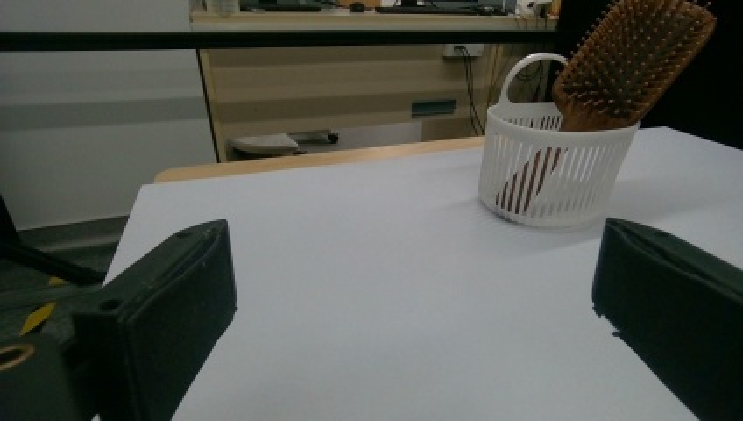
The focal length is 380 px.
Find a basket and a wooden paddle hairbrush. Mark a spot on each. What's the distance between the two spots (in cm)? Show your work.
Basket: at (551, 169), depth ≈ 32.1 cm
Wooden paddle hairbrush: at (649, 35), depth ≈ 31.5 cm
Offset in the image plane ≈ 13.7 cm
Depth offset = 32.1 − 31.5 = 0.6 cm
Distance = √(offset in the image plane² + depth offset²) = √(13.7² + 0.6²) = 13.7 cm
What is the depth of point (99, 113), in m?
1.20
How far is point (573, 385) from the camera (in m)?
0.21
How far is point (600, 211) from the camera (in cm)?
35.8
